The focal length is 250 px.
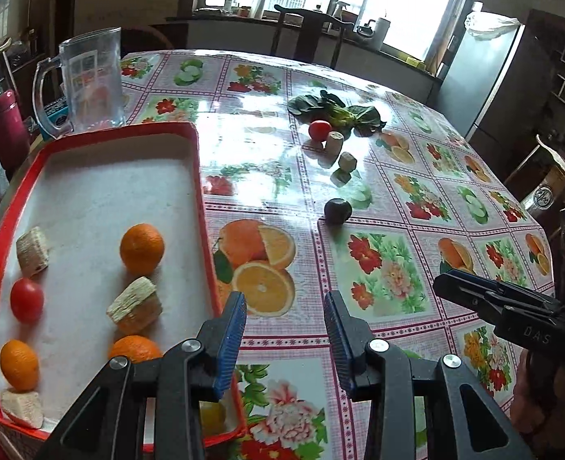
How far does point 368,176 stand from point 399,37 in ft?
5.725

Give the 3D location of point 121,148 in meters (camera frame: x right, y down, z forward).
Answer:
(-0.188, -0.095, 0.240)

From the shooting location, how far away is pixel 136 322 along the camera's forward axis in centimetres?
12.7

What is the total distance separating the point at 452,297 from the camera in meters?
0.152

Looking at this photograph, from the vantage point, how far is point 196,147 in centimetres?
23.4

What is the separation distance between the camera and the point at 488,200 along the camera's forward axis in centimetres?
35.0

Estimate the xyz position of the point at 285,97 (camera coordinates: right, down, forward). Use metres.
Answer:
(0.004, -0.232, 0.399)

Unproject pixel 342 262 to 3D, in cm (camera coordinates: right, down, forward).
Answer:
(5.3, 2.9, 21.8)

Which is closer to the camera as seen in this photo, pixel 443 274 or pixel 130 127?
pixel 443 274

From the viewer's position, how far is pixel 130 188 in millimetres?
215

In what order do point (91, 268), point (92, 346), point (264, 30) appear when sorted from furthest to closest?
point (264, 30) → point (91, 268) → point (92, 346)

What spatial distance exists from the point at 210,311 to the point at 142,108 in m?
0.337

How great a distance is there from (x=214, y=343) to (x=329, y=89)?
505 mm

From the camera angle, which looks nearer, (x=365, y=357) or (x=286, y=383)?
(x=365, y=357)

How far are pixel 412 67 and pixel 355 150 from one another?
160.7 cm

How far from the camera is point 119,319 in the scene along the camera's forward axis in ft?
0.389

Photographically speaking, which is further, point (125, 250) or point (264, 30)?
point (264, 30)

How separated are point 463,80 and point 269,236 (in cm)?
181.7

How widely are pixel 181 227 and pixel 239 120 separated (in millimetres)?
208

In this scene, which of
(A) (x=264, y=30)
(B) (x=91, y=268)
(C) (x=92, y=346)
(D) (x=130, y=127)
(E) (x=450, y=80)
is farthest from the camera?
(E) (x=450, y=80)

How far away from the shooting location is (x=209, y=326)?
0.293 ft

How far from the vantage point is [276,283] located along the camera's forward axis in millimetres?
191

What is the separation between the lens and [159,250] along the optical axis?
6.39 inches
